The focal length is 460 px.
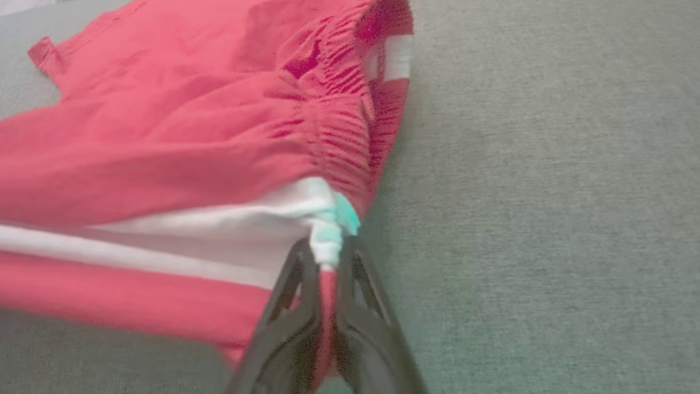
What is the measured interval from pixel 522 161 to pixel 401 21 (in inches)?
3.37

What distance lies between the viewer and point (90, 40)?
33.8 centimetres

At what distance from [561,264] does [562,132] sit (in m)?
0.07

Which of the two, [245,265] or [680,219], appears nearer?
[245,265]

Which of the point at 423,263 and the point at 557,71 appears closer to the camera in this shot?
the point at 423,263

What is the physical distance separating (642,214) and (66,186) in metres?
0.21

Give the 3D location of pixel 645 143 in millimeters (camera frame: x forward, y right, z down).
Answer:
(220, 136, -24)

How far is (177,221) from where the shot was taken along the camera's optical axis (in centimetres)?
12.3

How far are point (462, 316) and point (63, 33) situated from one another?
38.3 centimetres

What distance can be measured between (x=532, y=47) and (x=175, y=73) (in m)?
0.20

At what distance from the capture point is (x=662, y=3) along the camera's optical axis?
293 millimetres

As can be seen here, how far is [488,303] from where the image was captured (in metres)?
0.18

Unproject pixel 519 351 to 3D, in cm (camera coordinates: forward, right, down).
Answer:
(17.0, 6.2, 5.7)

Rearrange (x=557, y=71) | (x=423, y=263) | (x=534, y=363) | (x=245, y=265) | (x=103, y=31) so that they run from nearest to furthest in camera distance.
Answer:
(x=245, y=265) → (x=534, y=363) → (x=423, y=263) → (x=557, y=71) → (x=103, y=31)

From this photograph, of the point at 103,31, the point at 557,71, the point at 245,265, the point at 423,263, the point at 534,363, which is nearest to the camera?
the point at 245,265

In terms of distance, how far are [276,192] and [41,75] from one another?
29.9cm

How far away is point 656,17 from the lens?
0.28m

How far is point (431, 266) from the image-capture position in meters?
0.19

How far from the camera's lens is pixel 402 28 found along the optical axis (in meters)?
0.22

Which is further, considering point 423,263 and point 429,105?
point 429,105

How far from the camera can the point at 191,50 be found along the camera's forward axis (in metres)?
0.28

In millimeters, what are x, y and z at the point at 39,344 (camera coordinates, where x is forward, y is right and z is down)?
(190, -136, 65)

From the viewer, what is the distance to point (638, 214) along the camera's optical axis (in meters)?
0.20
